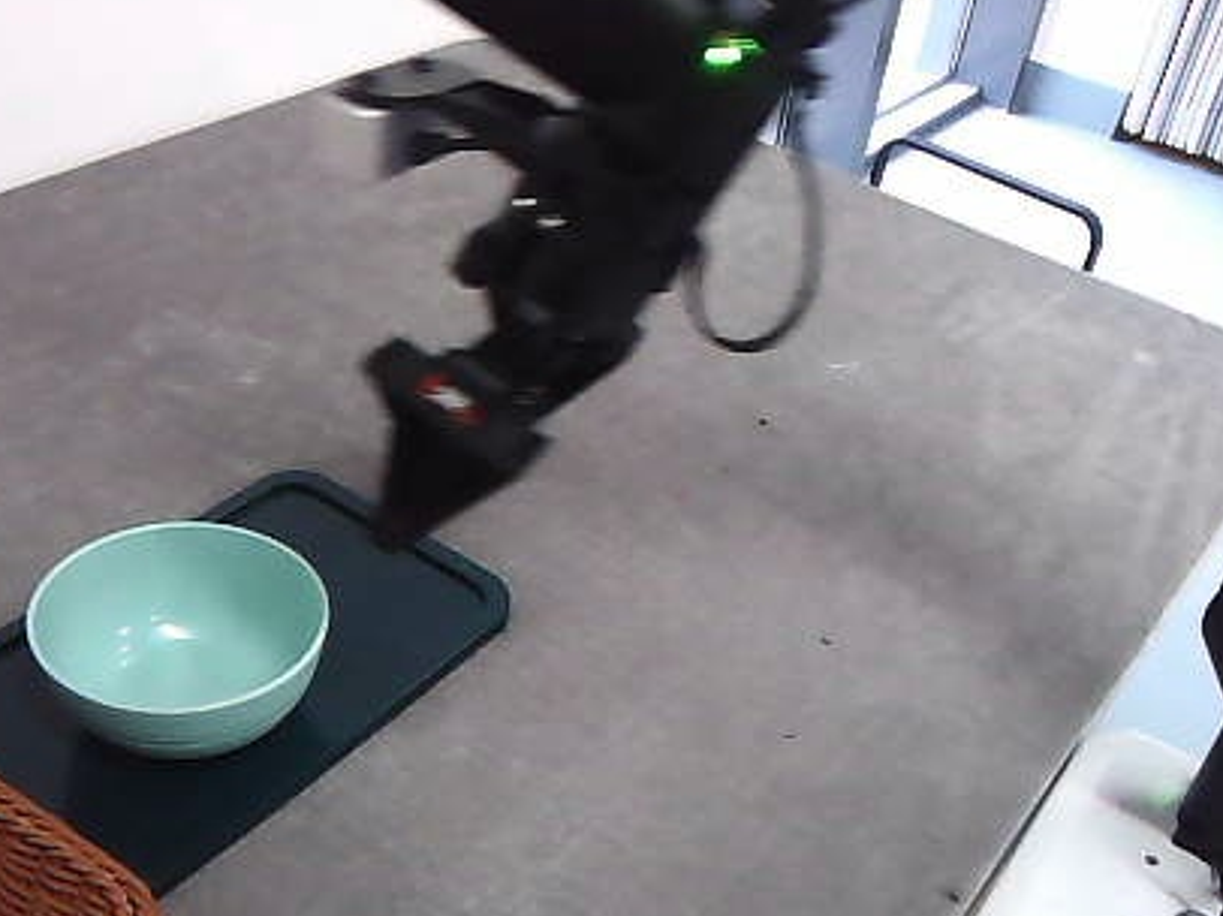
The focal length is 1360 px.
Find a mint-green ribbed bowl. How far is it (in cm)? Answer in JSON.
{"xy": [179, 634], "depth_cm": 63.1}
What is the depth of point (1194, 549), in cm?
79.9
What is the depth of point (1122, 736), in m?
0.669
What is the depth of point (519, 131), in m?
0.483
